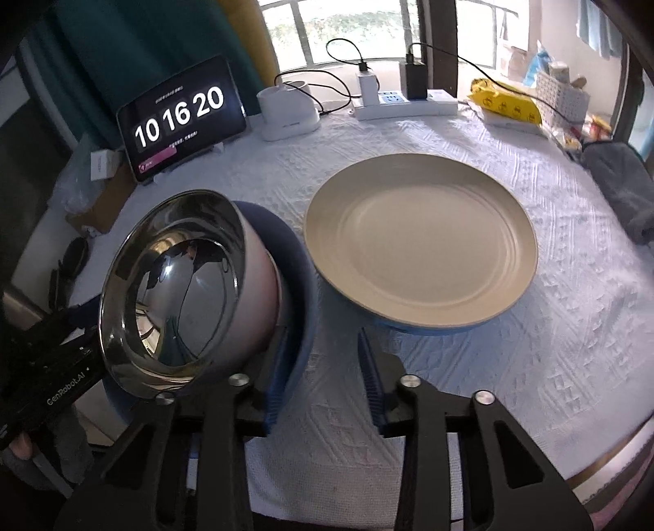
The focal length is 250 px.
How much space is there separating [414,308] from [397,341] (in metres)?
0.03

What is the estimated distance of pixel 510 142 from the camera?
0.873 feet

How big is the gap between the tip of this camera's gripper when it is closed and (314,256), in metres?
0.06

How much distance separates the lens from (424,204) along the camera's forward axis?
218 mm

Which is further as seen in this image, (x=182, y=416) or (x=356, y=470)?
(x=356, y=470)

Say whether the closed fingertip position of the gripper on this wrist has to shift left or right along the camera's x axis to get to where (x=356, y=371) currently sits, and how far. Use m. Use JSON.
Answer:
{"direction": "right", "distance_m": 0.022}

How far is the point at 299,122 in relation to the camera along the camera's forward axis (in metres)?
0.36

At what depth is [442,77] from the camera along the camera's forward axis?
381mm

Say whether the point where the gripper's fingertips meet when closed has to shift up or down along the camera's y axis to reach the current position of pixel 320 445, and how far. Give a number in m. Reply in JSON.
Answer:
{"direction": "down", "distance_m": 0.081}

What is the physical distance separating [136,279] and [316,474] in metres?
0.18

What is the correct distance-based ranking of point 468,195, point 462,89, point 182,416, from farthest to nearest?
point 462,89, point 468,195, point 182,416

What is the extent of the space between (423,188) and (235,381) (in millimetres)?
232

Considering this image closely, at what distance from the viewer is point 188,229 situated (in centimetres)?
13.7

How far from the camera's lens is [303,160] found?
310 mm

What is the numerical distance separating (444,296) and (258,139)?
1.213 feet

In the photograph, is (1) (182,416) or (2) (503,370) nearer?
(1) (182,416)

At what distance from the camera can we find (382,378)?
0.08 metres

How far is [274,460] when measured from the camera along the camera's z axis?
0.443 ft

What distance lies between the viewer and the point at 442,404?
0.06 m

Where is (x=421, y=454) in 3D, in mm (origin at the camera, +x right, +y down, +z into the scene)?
(24, 46, 46)

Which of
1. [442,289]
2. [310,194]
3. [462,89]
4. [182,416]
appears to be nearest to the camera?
[182,416]

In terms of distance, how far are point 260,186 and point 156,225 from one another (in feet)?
0.60

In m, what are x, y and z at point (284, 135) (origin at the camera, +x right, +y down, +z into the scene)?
(-0.061, -0.212, 0.354)

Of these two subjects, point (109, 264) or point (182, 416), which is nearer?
point (182, 416)

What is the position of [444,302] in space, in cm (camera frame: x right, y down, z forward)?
(8.5, 2.3, 15.9)

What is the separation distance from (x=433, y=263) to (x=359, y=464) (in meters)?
0.16

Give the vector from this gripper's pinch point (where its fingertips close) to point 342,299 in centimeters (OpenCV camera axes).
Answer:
(1.4, -1.3, 6.4)
